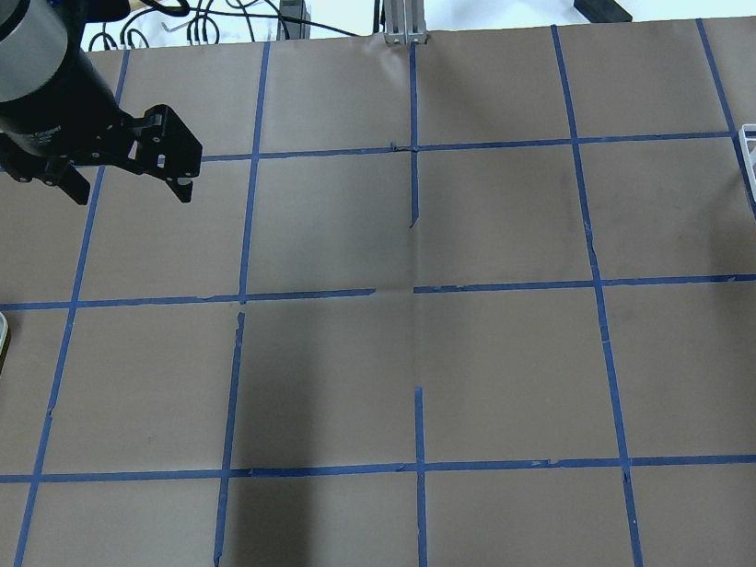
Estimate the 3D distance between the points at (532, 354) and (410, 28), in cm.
57.0
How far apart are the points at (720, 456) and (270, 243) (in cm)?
65.2
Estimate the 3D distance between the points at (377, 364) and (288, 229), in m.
0.250
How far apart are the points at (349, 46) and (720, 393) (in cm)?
78.0
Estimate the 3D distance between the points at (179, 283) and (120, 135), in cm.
47.0
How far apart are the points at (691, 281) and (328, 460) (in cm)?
53.4
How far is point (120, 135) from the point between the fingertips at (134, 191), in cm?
10.4
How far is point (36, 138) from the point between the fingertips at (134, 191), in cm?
14.0
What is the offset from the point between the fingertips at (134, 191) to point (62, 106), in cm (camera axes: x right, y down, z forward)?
1.8, -2.8, -15.3
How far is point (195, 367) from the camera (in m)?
0.857
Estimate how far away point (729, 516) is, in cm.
74.4
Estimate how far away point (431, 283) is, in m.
0.889
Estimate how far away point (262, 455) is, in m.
0.801
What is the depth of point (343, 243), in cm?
92.1
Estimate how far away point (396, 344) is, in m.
0.853
